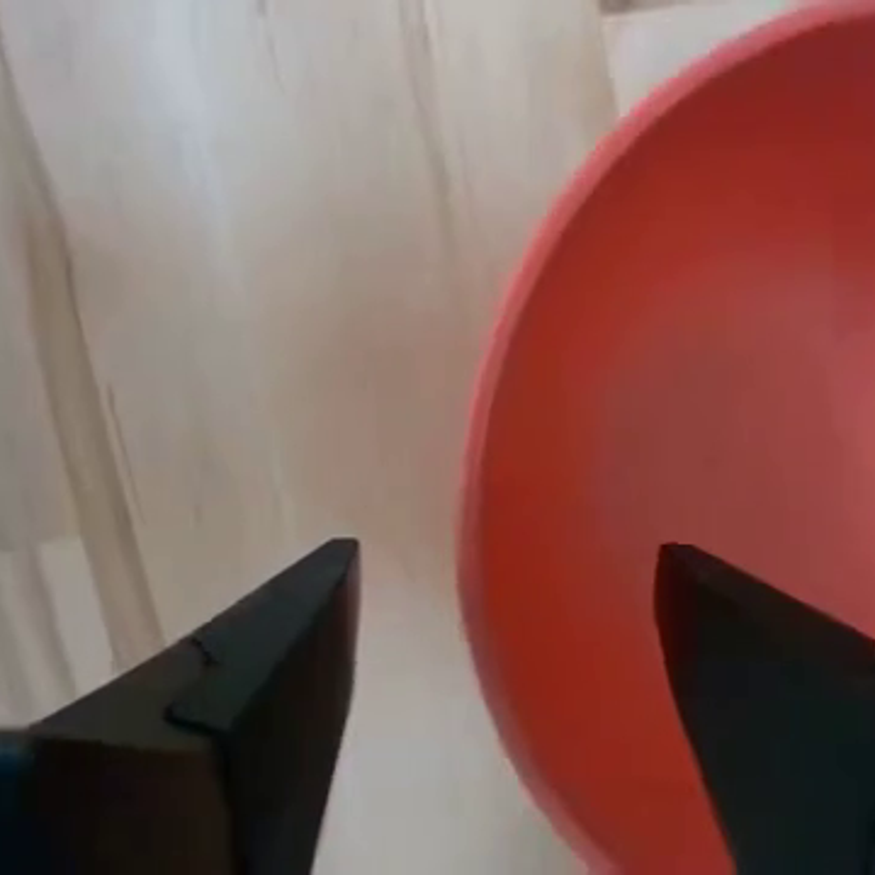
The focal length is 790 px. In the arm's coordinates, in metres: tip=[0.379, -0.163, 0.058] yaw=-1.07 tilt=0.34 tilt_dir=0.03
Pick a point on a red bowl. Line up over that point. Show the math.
Red bowl: pixel (851, 373)
Spot straight below the gripper: (445, 513)
Gap right in the picture ≈ 0.073 m
Gap up in the picture ≈ 0.031 m
Picture right, in the arm's axes = (cos(yaw), sin(yaw)) = (cos(-1.07), sin(-1.07)) = (0.480, -0.877)
Picture up, in the arm's axes = (-sin(yaw), cos(yaw)) = (0.877, 0.480)
Move = gap right × picture right + gap up × picture up = 0.073 × (0.480, -0.877) + 0.031 × (0.877, 0.480) = (0.062, -0.049) m
Target = tip + move = (0.379, -0.163) + (0.062, -0.049) = (0.441, -0.212) m
Length of the move = √(0.062² + (-0.049)²) = 0.079 m
Lined up already (within 0.02 m)? 0.079 ≥ 0.02, so no
